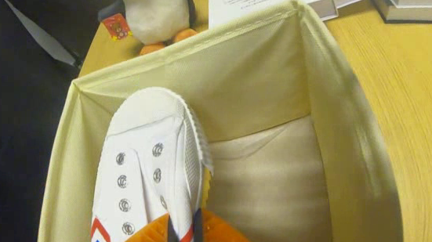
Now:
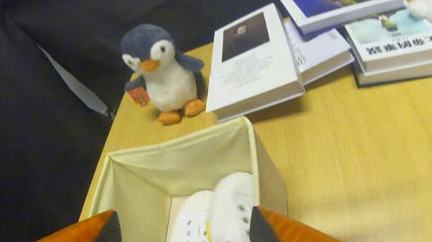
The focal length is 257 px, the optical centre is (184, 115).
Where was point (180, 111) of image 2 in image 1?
[168, 42]
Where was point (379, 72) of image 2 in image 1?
[410, 7]
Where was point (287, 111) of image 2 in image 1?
hidden
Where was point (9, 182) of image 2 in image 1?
out of view
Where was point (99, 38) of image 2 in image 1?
out of view
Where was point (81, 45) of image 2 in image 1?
out of view
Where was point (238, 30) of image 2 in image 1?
out of view
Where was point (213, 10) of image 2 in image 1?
out of view
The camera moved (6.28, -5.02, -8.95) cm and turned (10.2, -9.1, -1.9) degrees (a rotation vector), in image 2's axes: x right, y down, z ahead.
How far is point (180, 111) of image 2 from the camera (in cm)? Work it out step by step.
In image 1: (168, 42)
Lens distortion: too large to triangulate
Depth by eye ≈ 51.3 cm
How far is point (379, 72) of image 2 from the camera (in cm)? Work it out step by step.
In image 1: (410, 7)
Lens distortion: too large to triangulate
Depth by eye ≈ 27.5 cm
